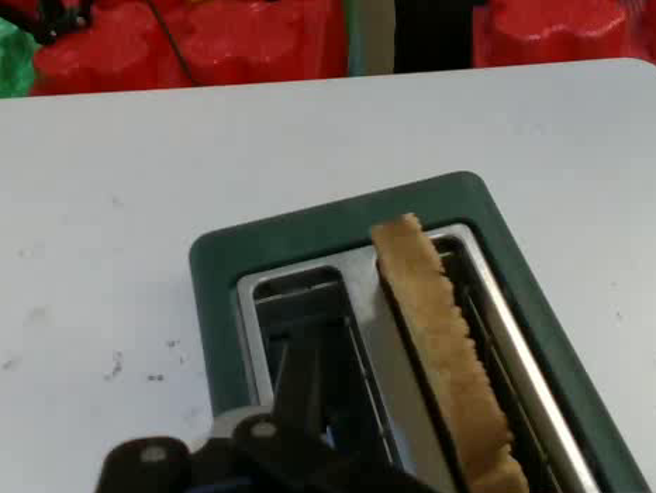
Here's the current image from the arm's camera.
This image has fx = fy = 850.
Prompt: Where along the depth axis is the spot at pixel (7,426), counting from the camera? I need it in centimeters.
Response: 49.6 cm, roughly.

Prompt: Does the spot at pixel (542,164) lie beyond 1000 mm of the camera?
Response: No

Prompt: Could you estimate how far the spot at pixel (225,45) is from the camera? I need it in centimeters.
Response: I'd estimate 83.5 cm.

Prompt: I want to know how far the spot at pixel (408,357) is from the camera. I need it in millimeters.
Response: Looks like 294 mm.

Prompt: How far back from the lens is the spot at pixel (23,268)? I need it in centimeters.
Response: The spot at pixel (23,268) sits about 58.1 cm away.

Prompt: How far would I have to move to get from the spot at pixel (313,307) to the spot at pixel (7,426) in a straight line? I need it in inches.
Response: About 9.6 in apart.

